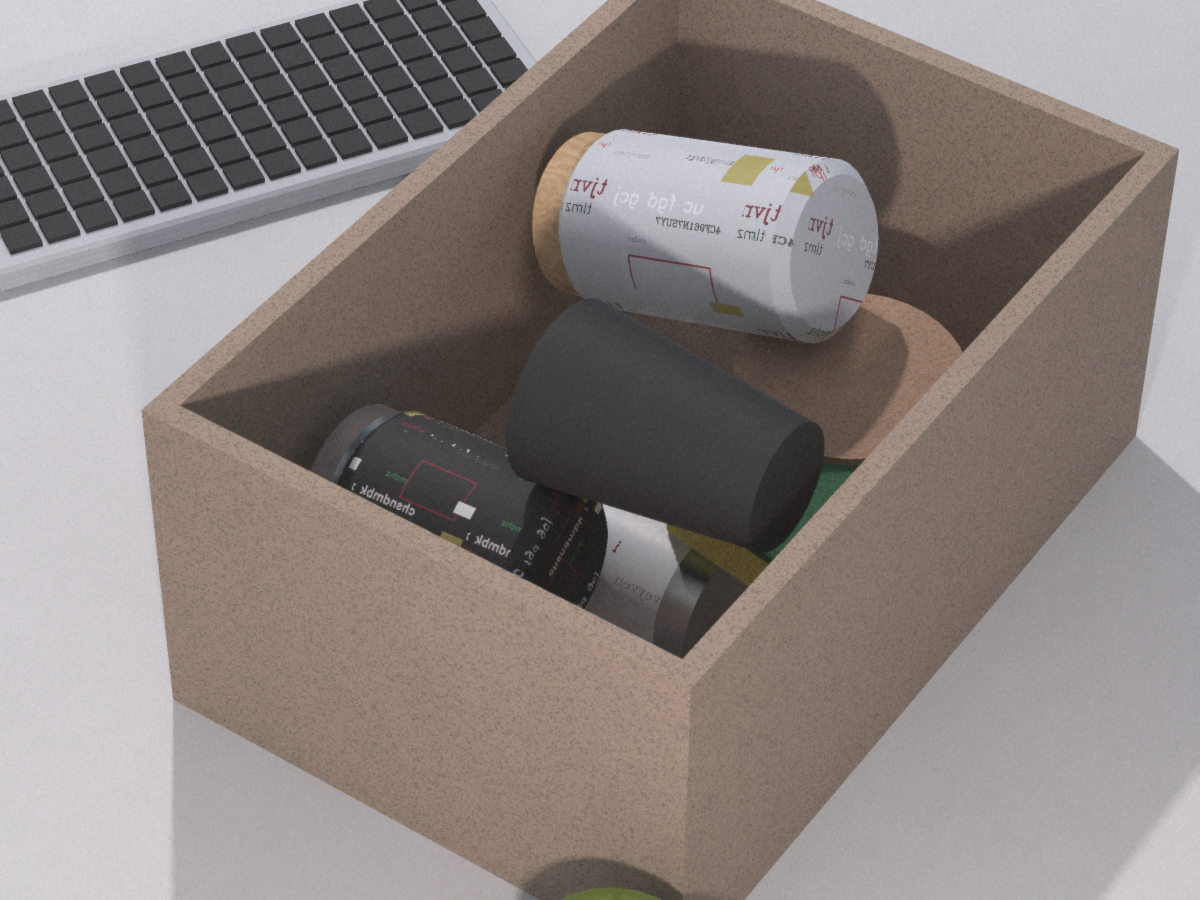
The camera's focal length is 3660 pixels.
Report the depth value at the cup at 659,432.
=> Close to 1.43 metres.
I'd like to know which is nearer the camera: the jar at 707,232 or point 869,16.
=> Closer: the jar at 707,232
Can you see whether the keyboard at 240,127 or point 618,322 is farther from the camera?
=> The keyboard at 240,127 is farther.
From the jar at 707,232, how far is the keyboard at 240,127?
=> roughly 0.37 metres
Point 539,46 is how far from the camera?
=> Estimated at 1.89 metres.
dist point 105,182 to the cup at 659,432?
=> About 0.46 metres.
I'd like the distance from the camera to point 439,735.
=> The depth is 1.46 metres.
